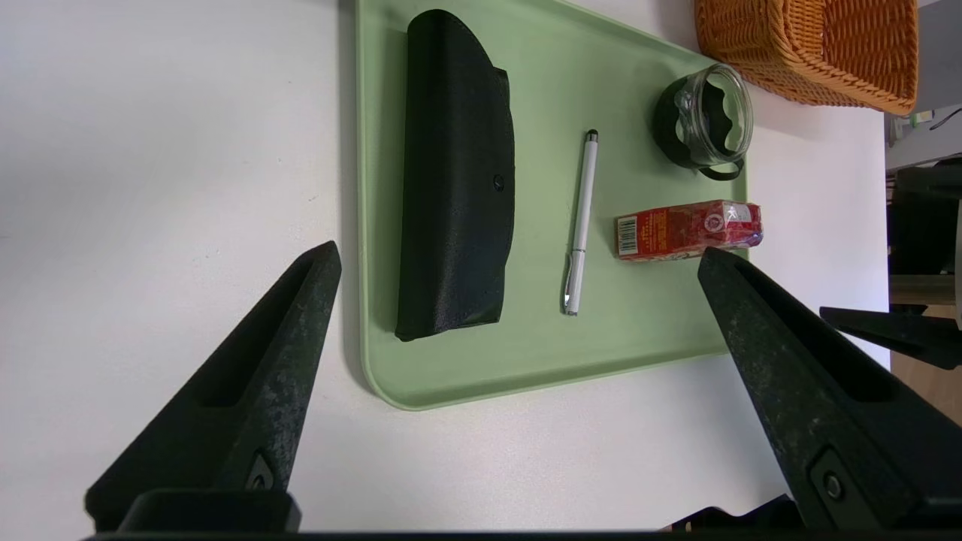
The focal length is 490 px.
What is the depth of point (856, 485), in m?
0.070
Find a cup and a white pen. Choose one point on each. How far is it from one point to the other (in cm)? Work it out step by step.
Cup: at (703, 122), depth ≈ 36.7 cm
White pen: at (579, 243), depth ≈ 34.8 cm
Gap in the image plane ≈ 13.6 cm
Depth gap = 36.7 - 34.8 = 1.9 cm
Distance = √(gap in the image plane² + depth gap²) = √(13.6² + 1.9²) = 13.7 cm
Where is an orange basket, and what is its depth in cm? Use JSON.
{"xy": [827, 72], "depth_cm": 39.8}
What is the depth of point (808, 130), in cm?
57.0
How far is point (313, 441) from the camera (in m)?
0.252
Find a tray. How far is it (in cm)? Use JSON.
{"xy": [592, 70], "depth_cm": 36.9}
